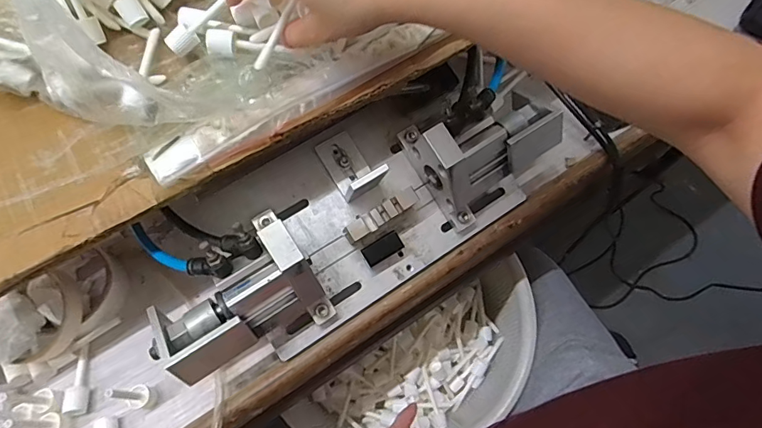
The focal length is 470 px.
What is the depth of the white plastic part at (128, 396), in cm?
37.8
